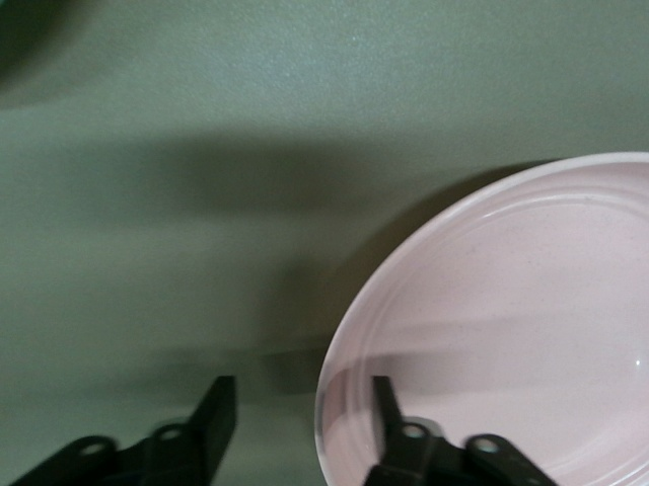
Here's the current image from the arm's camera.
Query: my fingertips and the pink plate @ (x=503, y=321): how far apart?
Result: 0.089 meters.
